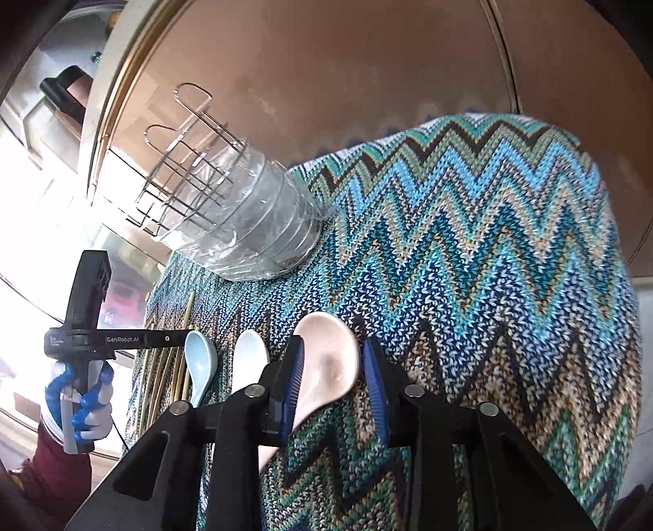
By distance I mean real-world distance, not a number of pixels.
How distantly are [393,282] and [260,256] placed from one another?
9.8 cm

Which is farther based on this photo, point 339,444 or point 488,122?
point 488,122

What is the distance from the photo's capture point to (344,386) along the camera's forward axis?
129 millimetres

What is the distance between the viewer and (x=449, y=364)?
4.35 inches

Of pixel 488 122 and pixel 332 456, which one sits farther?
pixel 488 122

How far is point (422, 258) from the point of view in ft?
0.466

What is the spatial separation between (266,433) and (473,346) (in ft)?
0.325

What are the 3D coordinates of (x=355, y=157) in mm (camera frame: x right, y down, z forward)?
(23, -121, 232)

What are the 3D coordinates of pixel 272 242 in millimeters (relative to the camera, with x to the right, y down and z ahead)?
(-43, -25, 175)

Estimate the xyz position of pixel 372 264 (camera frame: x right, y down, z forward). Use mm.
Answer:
(25, -9, 160)

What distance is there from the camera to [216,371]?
0.671 ft

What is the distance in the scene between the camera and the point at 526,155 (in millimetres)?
119

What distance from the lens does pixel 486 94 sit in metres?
0.154

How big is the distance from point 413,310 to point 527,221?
0.085 m

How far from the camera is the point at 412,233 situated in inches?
6.02

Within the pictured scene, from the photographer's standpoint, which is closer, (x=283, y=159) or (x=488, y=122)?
(x=488, y=122)

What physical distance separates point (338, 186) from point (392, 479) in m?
0.228

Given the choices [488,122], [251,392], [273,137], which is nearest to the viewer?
[251,392]

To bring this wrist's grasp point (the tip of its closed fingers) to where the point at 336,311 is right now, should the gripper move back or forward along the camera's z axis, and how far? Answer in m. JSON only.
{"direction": "forward", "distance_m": 0.033}

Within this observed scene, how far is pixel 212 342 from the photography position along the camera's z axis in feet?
0.748

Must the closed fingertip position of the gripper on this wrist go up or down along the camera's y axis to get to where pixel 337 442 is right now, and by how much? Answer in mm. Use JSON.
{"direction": "down", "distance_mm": 58}

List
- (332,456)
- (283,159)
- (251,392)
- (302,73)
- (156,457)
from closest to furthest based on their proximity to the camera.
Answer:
(156,457) → (251,392) → (332,456) → (302,73) → (283,159)

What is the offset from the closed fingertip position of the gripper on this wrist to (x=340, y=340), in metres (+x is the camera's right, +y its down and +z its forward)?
(0.003, -0.003, 0.005)

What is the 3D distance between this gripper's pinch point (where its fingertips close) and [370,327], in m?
0.028

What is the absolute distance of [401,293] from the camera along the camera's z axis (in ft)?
0.466

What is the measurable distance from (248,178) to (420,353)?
14.4 cm

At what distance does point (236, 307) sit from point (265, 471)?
0.493 feet
